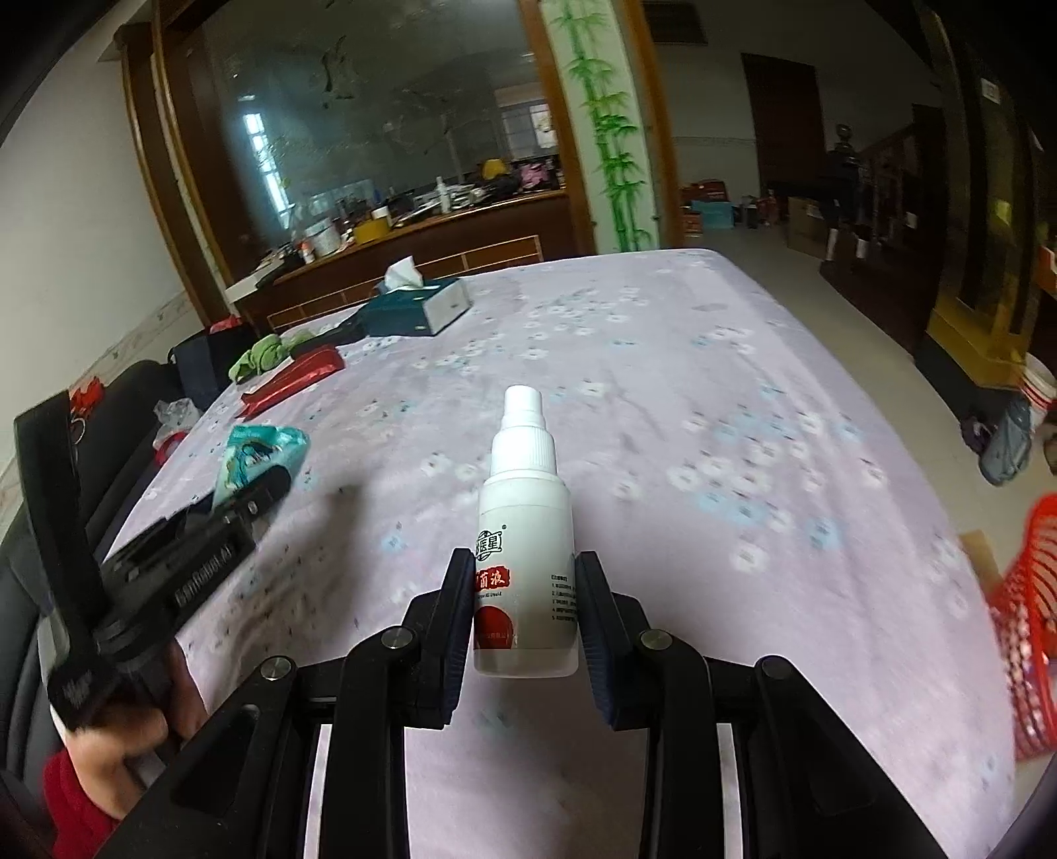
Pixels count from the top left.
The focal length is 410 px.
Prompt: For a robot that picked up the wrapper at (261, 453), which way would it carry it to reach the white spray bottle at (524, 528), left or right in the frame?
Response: right

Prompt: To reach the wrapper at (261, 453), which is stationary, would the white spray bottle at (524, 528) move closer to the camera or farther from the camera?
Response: farther

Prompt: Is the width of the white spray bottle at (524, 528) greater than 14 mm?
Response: yep

